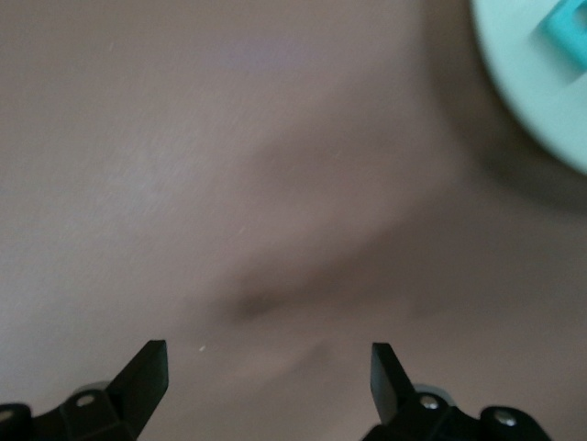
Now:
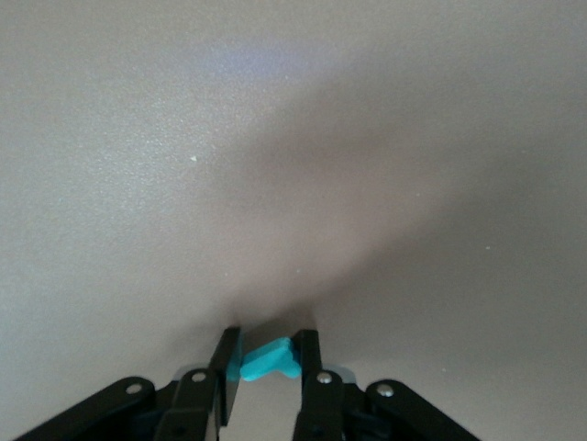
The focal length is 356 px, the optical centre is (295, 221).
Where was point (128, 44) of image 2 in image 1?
[156, 274]
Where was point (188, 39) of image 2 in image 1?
[198, 271]
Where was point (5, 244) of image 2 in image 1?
hidden
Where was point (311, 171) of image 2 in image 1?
[287, 353]
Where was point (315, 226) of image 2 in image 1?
[292, 389]
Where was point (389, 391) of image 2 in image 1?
on the gripper
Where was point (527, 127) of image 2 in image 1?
[439, 322]
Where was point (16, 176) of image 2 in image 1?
[75, 358]
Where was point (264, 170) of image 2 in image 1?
[254, 353]
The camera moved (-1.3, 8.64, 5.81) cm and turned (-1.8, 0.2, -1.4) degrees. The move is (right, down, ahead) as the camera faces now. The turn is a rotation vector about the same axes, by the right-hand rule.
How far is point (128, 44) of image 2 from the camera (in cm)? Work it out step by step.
Match in image 1: (156, 274)
Lens distortion: small
Corrected for the turn = (156, 274) rotated by (1.8, -0.2, 1.4) degrees = (154, 259)
Parallax in y = 259 - 44 = 215 px
Pixels from centre = 259 - 221 = 38 px
Depth = (focal length * move down - pixels from centre * move ahead) / parallax = (356 * 8.64 - 38 * 5.81) / 215 = (3075.84 - 220.78) / 215 = 2855.06 / 215 = 13.3 cm
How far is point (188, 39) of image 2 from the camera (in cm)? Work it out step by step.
Match in image 1: (198, 271)
Lens distortion: small
Corrected for the turn = (198, 271) rotated by (1.8, -0.2, 1.4) degrees = (196, 257)
Parallax in y = 257 - 39 = 218 px
Pixels from centre = 257 - 221 = 36 px
Depth = (focal length * move down - pixels from centre * move ahead) / parallax = (356 * 8.64 - 36 * 5.81) / 218 = (3075.84 - 209.16) / 218 = 2866.68 / 218 = 13.1 cm
